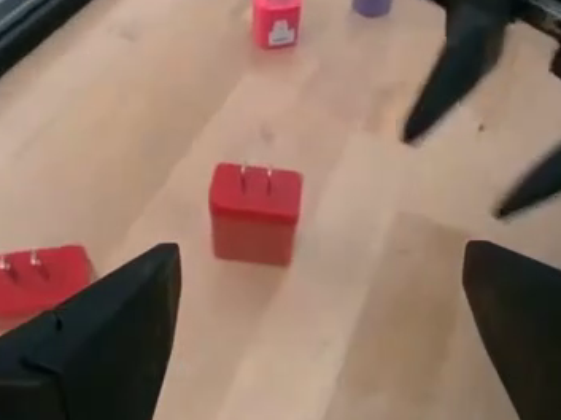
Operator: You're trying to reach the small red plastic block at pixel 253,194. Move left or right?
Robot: Left, that's it.
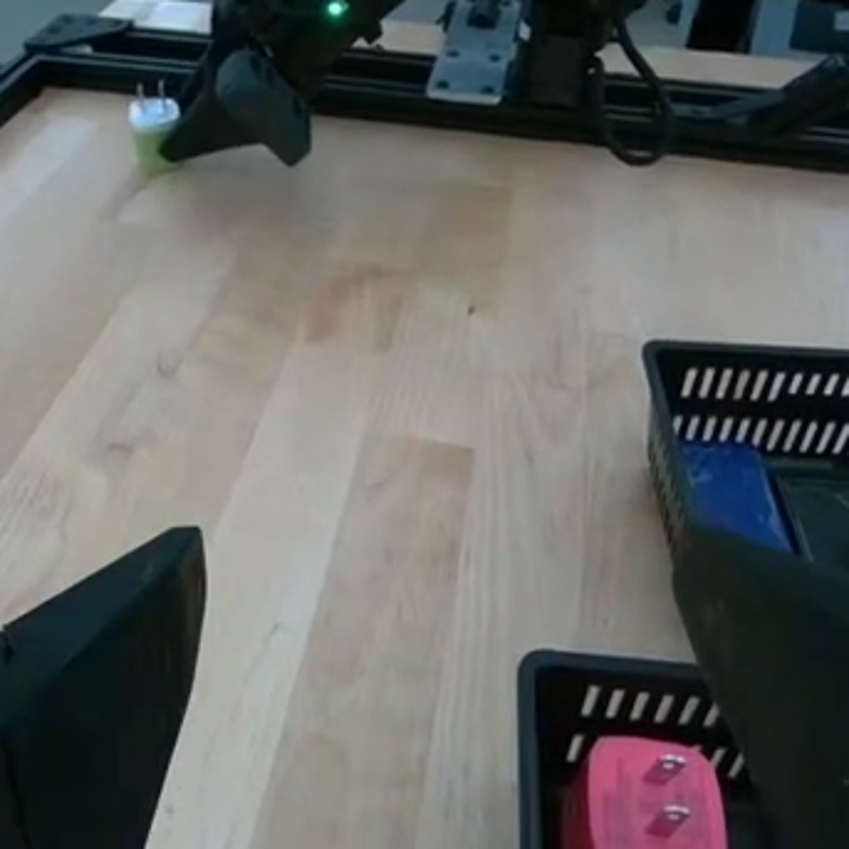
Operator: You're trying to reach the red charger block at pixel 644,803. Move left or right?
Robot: Right, that's it.
